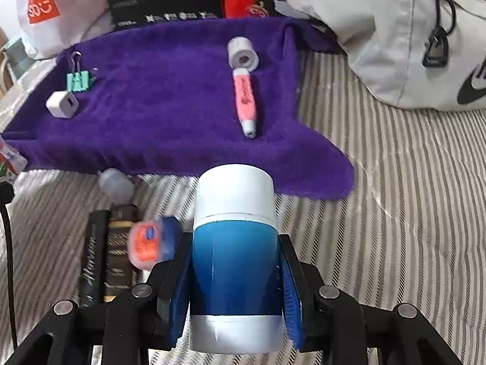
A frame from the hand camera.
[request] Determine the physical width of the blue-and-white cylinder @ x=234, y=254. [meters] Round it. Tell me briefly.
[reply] The blue-and-white cylinder @ x=234, y=254 has a width of 0.03 meters.
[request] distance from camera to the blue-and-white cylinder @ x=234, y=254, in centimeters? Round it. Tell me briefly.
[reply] The estimated depth of the blue-and-white cylinder @ x=234, y=254 from the camera is 9 centimeters.
